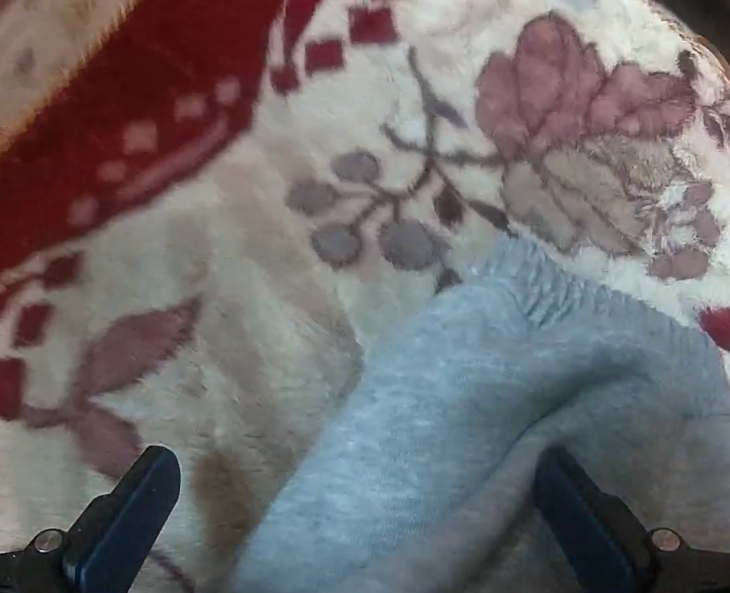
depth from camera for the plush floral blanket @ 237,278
I'd estimate 6 inches.
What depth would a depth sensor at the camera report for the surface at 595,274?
Somewhere near 8 inches.
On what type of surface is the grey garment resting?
A soft, plush blanket
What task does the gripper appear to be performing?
The gripper appears to be approaching a grey garment in order to grasp or handle it.
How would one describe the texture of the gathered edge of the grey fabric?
The gathered edge has a ribbed, puckered texture.
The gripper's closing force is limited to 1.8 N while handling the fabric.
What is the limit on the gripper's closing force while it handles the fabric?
The gripper's closing force is limited to 1.8 N.
